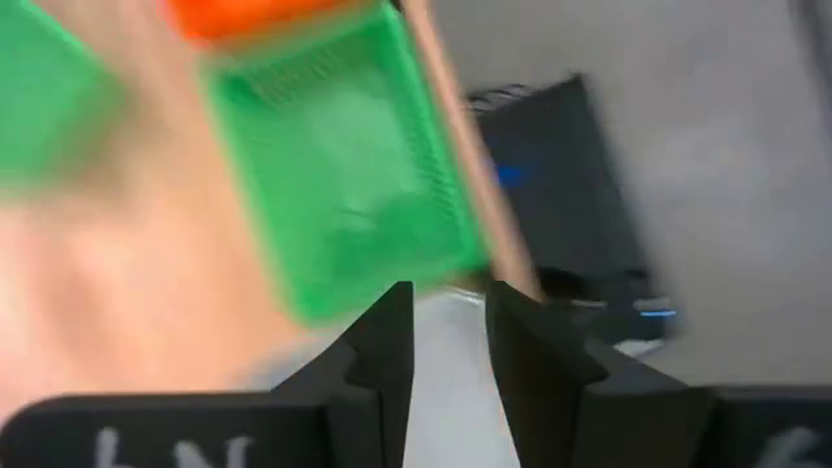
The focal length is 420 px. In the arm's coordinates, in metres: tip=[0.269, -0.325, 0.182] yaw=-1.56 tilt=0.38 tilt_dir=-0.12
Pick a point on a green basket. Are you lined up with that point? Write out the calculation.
Green basket: at (330, 121)
Spot straight below the gripper: (416, 266)
Error right in the picture: about -0.057 m
Error up in the picture: about 0.096 m
Picture right, in the arm's axes = (cos(yaw), sin(yaw)) = (cos(-1.56), sin(-1.56)) = (0.011, -1.000)
Picture up, in the arm's axes = (-sin(yaw), cos(yaw)) = (1.000, 0.011)
Move = error right * picture right + error up * picture up = -0.057 * (0.011, -1.000) + 0.096 * (1.000, 0.011) = (0.095, 0.058) m
Target = tip + move = (0.269, -0.325) + (0.095, 0.058) = (0.364, -0.267) m
Distance to move = sqrt(0.095^2 + 0.058^2) = 0.111 m
Lined up (within 0.02 m)? 0.111 >= 0.02, so no
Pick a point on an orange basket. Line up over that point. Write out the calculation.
Orange basket: at (212, 20)
Spot straight below the gripper: (416, 266)
Error right in the picture: about -0.120 m
Error up in the picture: about 0.144 m
Picture right, in the arm's axes = (cos(yaw), sin(yaw)) = (cos(-1.56), sin(-1.56)) = (0.011, -1.000)
Picture up, in the arm's axes = (-sin(yaw), cos(yaw)) = (1.000, 0.011)
Move = error right * picture right + error up * picture up = -0.120 * (0.011, -1.000) + 0.144 * (1.000, 0.011) = (0.143, 0.122) m
Target = tip + move = (0.269, -0.325) + (0.143, 0.122) = (0.412, -0.203) m
Distance to move = sqrt(0.143^2 + 0.122^2) = 0.188 m
Lined up already (within 0.02 m)? 0.188 >= 0.02, so no
